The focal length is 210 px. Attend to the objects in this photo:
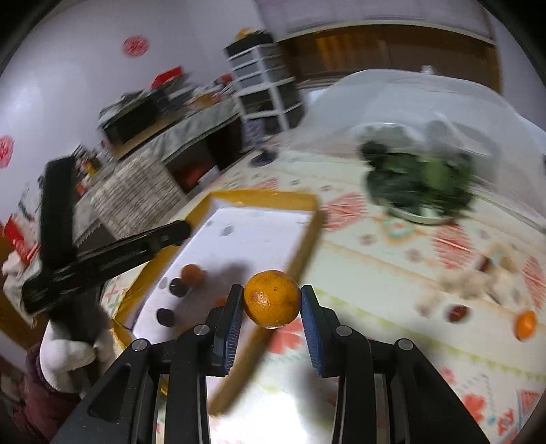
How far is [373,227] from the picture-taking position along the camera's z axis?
0.887 feet

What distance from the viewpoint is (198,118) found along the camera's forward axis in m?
1.20

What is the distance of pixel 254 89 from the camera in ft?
3.90

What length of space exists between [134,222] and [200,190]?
2.248 feet

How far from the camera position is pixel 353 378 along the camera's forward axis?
0.05 metres

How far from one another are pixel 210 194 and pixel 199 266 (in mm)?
152

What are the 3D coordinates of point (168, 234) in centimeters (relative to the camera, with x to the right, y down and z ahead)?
(-9.6, -0.1, 18.4)

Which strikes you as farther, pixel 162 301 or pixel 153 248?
pixel 162 301

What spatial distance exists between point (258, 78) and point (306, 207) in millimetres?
1310

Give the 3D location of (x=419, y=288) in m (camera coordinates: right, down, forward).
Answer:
(0.171, 0.060, 0.188)

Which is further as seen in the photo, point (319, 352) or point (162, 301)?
point (162, 301)

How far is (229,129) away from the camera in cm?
144.5

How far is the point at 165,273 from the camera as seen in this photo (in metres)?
0.33

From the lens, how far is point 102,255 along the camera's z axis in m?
0.11

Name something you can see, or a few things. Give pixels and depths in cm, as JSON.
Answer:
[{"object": "patterned tablecloth", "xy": [375, 246], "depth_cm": 24.8}, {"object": "translucent dome cover", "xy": [392, 99], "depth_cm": 33.4}, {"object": "small orange", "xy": [192, 274], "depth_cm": 27.6}, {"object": "bowl", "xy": [421, 214], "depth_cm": 23.5}, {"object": "tray", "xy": [309, 235], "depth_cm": 25.9}]

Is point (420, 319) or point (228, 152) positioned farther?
point (228, 152)

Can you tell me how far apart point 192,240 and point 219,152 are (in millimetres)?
1628

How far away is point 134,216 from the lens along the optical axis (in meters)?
0.82
